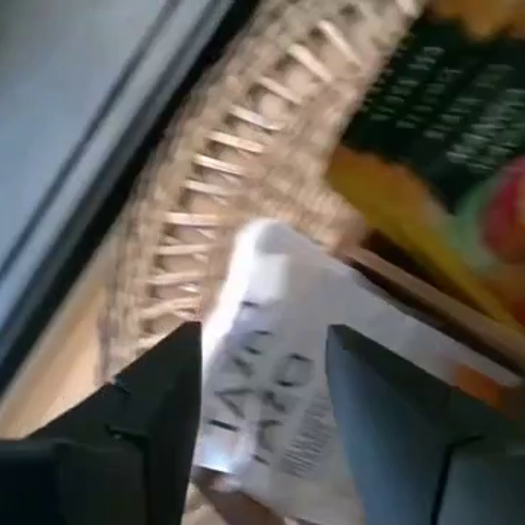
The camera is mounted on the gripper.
- Is the basket near (241,161) less than 240 millimeters from where the fingers end? Reply YES or NO.
- YES.
- Is the white sachet near (269,363) less than 9 millimeters from where the fingers end? Reply YES or NO.
- NO.
